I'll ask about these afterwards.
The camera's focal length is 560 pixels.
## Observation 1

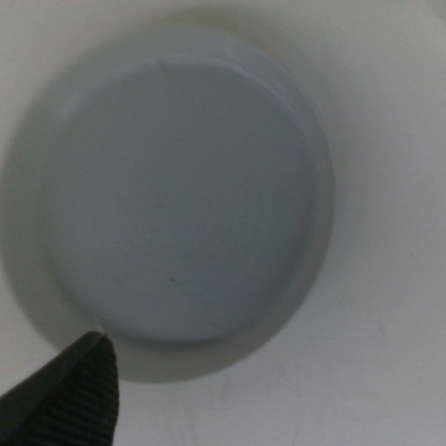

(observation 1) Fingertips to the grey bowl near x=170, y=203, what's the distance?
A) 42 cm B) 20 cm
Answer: B)
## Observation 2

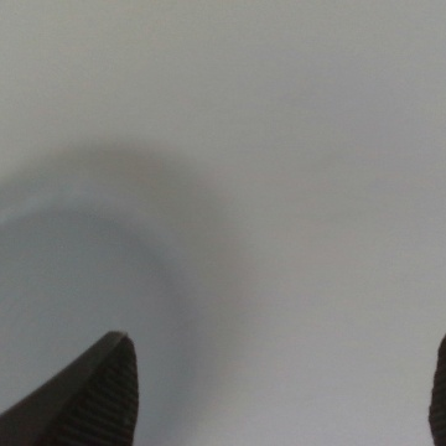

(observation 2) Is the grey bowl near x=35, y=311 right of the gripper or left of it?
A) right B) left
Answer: B)
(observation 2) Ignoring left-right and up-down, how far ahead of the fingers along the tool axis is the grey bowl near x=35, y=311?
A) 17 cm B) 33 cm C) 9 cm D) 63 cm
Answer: A)
